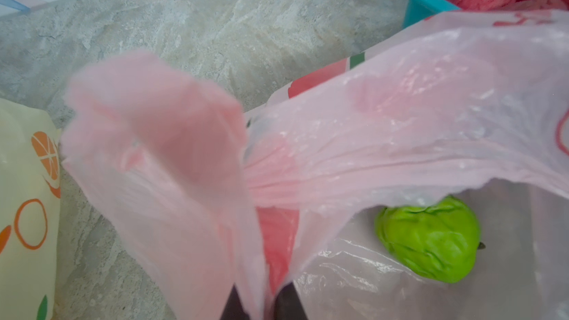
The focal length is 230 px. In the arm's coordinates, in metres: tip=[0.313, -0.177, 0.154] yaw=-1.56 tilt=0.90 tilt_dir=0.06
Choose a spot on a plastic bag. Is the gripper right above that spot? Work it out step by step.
Plastic bag: at (0, 193)
Spot straight below the gripper: (264, 262)
Error right in the picture: about -0.181 m
Error up in the picture: about 0.035 m
Picture right, in the arm's axes = (cos(yaw), sin(yaw)) = (cos(-1.56), sin(-1.56)) = (0.011, -1.000)
Picture up, in the arm's axes = (-sin(yaw), cos(yaw)) = (1.000, 0.011)
Move = error right * picture right + error up * picture up = -0.181 * (0.011, -1.000) + 0.035 * (1.000, 0.011) = (0.033, 0.181) m
New position = tip + move = (0.313, -0.177) + (0.033, 0.181) = (0.346, 0.004) m
Length of the move = sqrt(0.033^2 + 0.181^2) = 0.184 m
Lined up (within 0.02 m)? 0.184 >= 0.02, so no
